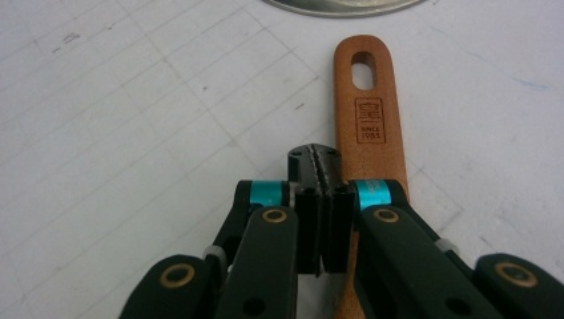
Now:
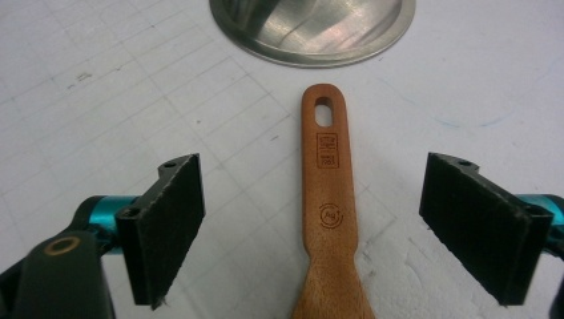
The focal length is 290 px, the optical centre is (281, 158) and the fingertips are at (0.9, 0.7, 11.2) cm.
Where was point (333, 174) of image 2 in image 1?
[378, 152]
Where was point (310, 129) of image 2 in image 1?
[346, 94]
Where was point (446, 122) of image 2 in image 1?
[527, 82]
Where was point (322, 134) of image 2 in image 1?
[362, 100]
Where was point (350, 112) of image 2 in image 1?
[397, 71]
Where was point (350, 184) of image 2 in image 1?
[401, 164]
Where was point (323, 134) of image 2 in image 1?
[364, 100]
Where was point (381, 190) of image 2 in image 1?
[440, 173]
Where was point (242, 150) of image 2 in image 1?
[259, 123]
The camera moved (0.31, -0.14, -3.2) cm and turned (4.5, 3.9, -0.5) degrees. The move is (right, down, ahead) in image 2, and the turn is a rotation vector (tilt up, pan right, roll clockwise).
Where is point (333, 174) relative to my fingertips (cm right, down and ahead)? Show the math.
Same point in image 1: (378, 152)
Lens distortion: small
Without the rotation = (378, 152) rotated by (-4.5, -3.9, 0.5) degrees = (357, 175)
Parallax in x = 357 − 333 = 24 px
Pixels from centre = 357 − 281 = 76 px
Depth = (focal length × move right − pixels from centre × move ahead) / parallax = (290 × 0.31 − 76 × (-3.2)) / 24 = (89.9 − (-243.2)) / 24 = 333.1 / 24 = 13.9 cm
Right of the camera = (x − centre x) × depth / focal length = (333 − 281) × 13.9 / 290 = 2.5 cm
Down from the camera = (y − centre y) × depth / focal length = (174 − 158) × 13.9 / 290 = 0.8 cm
From the fingertips = (right, down, depth) − fingertips = (2.5, 0.8, 13.9) − (0.9, 0.7, 11.2) = (1.6, 0.1, 2.7) cm
Is that point where the fingertips would close? no
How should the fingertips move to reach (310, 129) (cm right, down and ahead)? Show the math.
Same point in image 1: (346, 94)
Lens distortion: small
Without the rotation = (346, 94) rotated by (-4.5, -3.9, 0.5) degrees = (325, 119)
Parallax in x = 325 − 310 = 15 px
Pixels from centre = 325 − 281 = 44 px
Depth = (focal length × move right − pixels from centre × move ahead) / parallax = (290 × 0.31 − 44 × (-3.2)) / 15 = (89.9 − (-140.8)) / 15 = 230.7 / 15 = 15.4 cm
Right of the camera = (x − centre x) × depth / focal length = (310 − 281) × 15.4 / 290 = 1.5 cm
Down from the camera = (y − centre y) × depth / focal length = (129 − 158) × 15.4 / 290 = -1.5 cm
From the fingertips = (right, down, depth) − fingertips = (1.5, -1.5, 15.4) − (0.9, 0.7, 11.2) = (0.6, -2.2, 4.2) cm
Is that point where the fingertips would close? no
